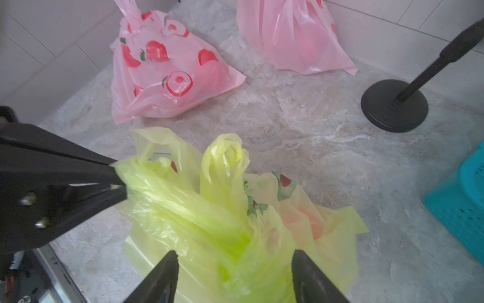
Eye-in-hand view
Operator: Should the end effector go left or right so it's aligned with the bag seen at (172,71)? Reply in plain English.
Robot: Confirmed: left.
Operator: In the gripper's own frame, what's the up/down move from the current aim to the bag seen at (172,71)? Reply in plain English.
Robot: Estimate: 8.2 centimeters up.
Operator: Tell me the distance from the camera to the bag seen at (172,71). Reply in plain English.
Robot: Roughly 33.9 centimeters from the viewpoint.
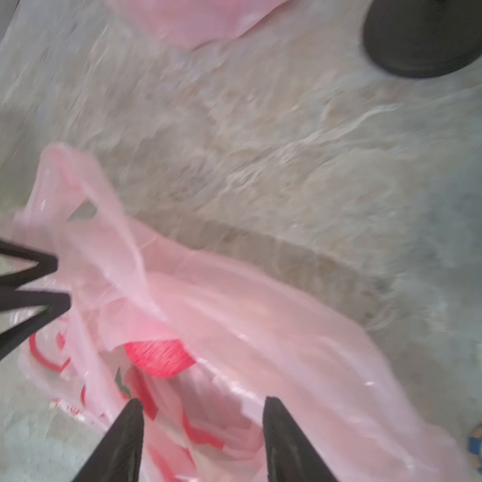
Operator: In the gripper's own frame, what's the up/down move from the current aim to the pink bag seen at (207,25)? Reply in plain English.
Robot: Estimate: 17.4 centimeters up.
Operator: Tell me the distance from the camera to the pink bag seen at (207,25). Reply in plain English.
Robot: Roughly 34.5 centimeters from the viewpoint.
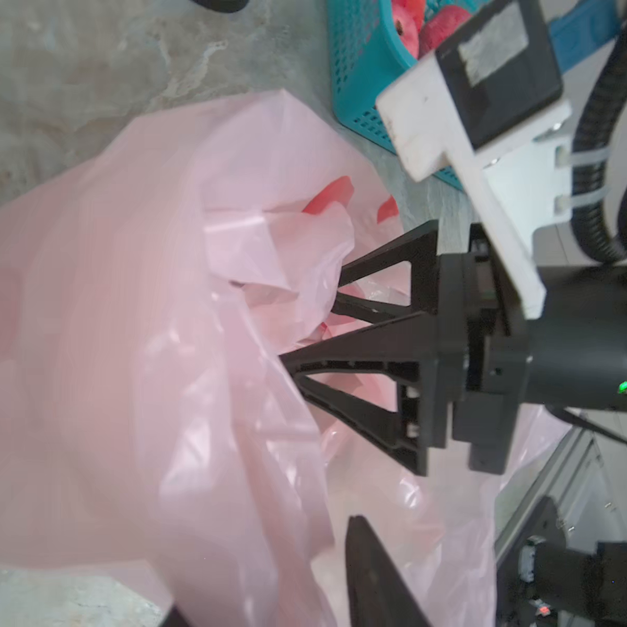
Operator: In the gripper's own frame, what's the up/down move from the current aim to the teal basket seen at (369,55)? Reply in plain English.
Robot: Estimate: 14.5 centimeters up.
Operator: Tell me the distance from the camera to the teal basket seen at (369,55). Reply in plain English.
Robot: Roughly 29.9 centimeters from the viewpoint.
